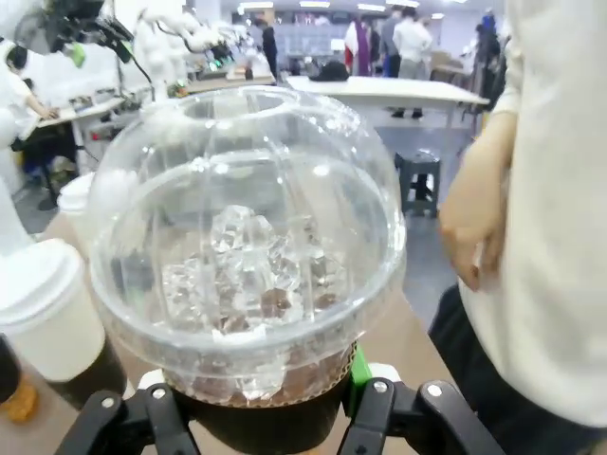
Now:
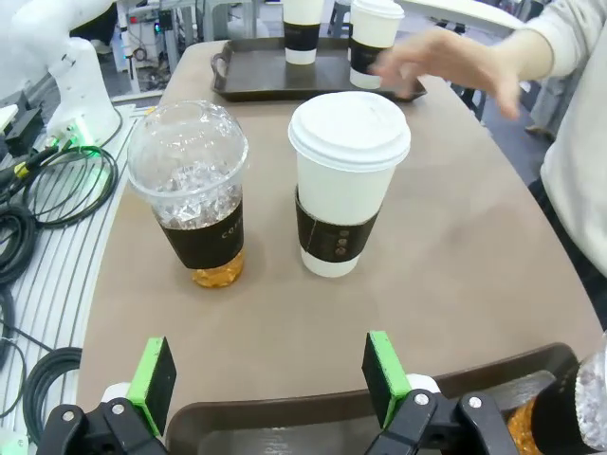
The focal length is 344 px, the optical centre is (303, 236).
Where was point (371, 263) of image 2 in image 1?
hidden
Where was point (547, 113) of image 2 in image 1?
hidden
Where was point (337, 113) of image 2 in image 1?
[15, 269]
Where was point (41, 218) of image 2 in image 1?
out of view
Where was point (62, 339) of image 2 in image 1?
out of view
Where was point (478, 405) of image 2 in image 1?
on the gripper
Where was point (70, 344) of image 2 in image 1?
out of view
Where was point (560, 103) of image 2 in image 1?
hidden
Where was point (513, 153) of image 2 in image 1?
hidden
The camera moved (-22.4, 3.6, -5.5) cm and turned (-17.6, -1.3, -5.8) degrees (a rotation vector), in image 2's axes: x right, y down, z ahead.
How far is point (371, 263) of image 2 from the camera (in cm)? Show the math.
Match in image 1: hidden, so can't triangulate
Estimated depth: about 35.7 cm
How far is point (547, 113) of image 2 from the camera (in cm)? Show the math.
Match in image 1: hidden, so can't triangulate
Estimated depth: about 216.3 cm
